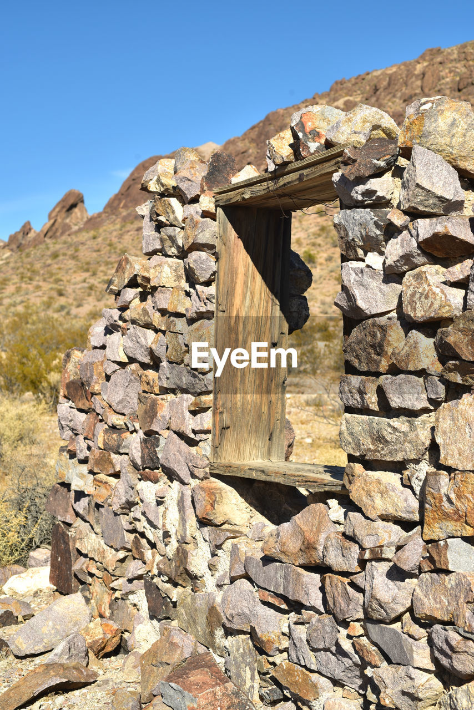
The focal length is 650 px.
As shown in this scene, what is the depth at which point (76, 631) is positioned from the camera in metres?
4.65

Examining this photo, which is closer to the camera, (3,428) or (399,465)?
(399,465)

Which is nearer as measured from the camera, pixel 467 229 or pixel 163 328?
pixel 467 229

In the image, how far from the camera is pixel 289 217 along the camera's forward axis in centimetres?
407

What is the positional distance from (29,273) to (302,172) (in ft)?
96.1

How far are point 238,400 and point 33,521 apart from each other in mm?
3518

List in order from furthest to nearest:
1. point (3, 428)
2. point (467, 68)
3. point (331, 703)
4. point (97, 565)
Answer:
1. point (467, 68)
2. point (3, 428)
3. point (97, 565)
4. point (331, 703)

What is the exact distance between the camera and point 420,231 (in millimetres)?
2367

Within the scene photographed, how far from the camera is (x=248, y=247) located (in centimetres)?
394

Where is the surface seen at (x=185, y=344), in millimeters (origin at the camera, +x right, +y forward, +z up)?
(-316, 3982, 63)

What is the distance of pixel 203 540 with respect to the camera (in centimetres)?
376

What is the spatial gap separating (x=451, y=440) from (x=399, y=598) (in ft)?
2.05

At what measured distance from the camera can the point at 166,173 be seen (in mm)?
4262

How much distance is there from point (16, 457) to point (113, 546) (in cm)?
418

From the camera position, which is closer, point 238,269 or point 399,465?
point 399,465

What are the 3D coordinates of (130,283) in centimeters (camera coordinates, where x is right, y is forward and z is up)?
(-77, 471, 52)

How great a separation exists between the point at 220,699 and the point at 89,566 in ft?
7.02

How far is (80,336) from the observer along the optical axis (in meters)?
15.0

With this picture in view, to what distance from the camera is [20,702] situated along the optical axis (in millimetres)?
3738

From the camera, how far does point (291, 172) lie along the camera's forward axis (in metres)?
3.21

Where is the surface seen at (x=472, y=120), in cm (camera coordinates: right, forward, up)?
(86, 236, 85)

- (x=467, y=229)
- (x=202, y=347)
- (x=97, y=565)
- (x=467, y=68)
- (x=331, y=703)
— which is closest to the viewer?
(x=467, y=229)

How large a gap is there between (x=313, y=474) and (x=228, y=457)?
2.58ft
